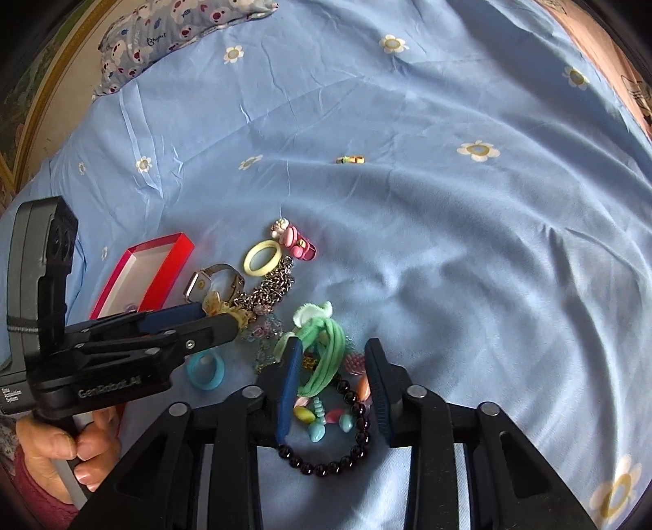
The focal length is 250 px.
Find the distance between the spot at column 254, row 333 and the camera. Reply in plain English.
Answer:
Measured from the camera, the spot at column 254, row 333 is 6.9 inches away.
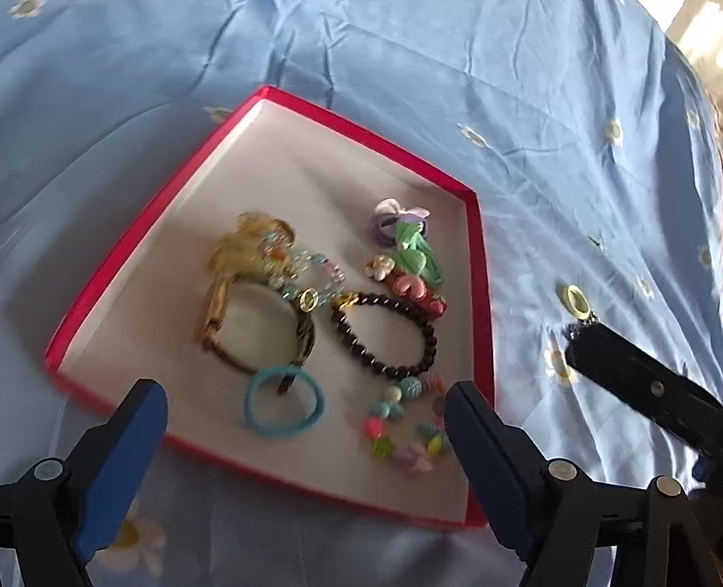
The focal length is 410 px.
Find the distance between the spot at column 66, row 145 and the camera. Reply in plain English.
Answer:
Measured from the camera, the spot at column 66, row 145 is 8.7 inches away.
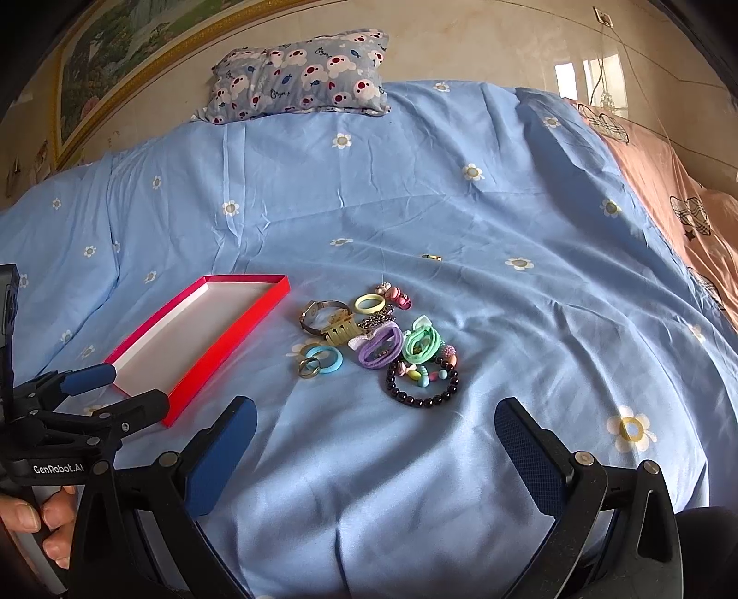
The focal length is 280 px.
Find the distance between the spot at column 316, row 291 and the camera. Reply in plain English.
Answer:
Measured from the camera, the spot at column 316, row 291 is 16.2 inches away.
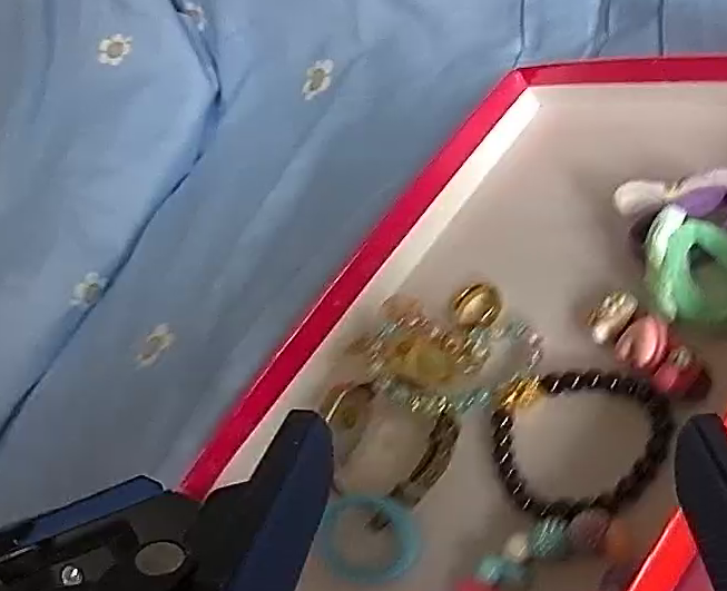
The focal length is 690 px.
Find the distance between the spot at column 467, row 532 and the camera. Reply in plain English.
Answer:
Measured from the camera, the spot at column 467, row 532 is 8.9 inches away.
